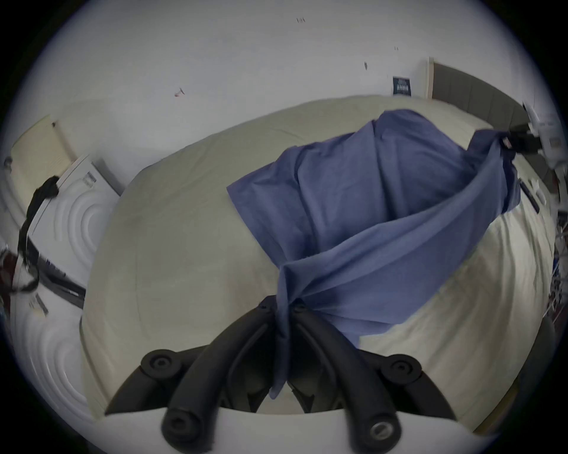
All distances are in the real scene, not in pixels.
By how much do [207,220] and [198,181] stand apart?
0.530ft

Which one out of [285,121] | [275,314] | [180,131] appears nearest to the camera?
[275,314]

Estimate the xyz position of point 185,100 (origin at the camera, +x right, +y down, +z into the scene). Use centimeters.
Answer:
(-46.6, -60.2, 54.8)

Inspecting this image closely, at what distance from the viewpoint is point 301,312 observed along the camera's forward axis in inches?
3.32

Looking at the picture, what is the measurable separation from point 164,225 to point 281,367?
35.8cm

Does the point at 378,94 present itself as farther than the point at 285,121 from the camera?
Yes

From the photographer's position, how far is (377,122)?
330 millimetres

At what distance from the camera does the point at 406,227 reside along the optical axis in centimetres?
15.9

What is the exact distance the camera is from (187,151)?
1.908 feet

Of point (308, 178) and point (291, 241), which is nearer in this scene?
point (291, 241)

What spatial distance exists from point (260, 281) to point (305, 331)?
0.433 feet

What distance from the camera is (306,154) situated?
278mm

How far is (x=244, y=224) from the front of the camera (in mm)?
255

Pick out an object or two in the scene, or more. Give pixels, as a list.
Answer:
- fabric (354, 246)

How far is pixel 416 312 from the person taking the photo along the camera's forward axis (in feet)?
0.43

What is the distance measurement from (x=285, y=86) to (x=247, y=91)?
0.19m

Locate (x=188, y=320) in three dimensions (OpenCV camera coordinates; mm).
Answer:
(-129, 126, 181)

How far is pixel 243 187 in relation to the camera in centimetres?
29.0
